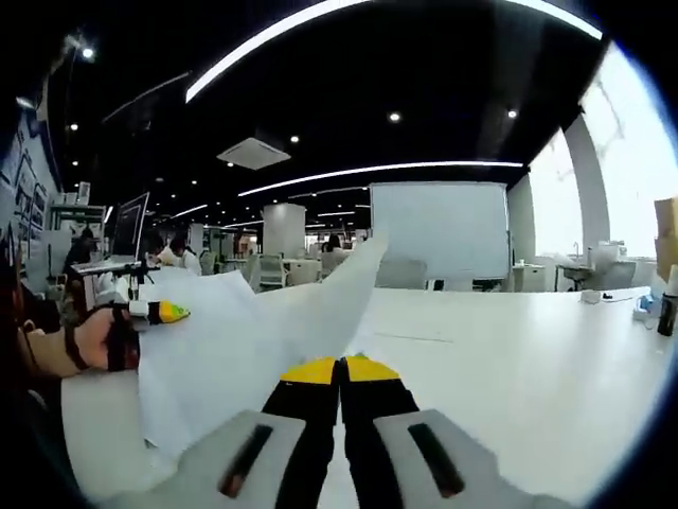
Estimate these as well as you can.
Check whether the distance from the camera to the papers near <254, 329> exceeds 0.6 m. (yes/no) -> No.
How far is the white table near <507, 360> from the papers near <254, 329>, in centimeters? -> 41.4 cm.
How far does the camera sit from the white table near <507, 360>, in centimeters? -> 27.1 cm.
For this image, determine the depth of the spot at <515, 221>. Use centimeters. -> 416.2 cm.
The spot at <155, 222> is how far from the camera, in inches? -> 184.2 in.
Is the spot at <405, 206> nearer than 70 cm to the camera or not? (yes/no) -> No.
